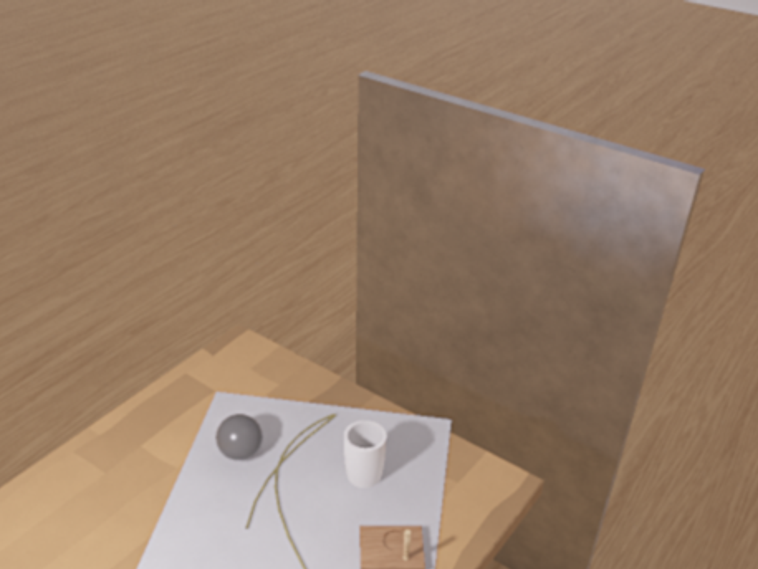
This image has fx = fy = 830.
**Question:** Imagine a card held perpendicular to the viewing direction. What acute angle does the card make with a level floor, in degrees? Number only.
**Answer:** 55

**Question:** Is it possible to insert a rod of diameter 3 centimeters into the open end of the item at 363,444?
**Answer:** yes

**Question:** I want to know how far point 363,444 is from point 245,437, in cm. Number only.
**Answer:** 14

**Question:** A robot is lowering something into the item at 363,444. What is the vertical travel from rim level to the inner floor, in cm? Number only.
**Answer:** 6

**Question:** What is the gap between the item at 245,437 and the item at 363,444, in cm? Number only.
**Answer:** 10

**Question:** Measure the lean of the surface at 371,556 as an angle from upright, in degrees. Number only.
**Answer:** 90

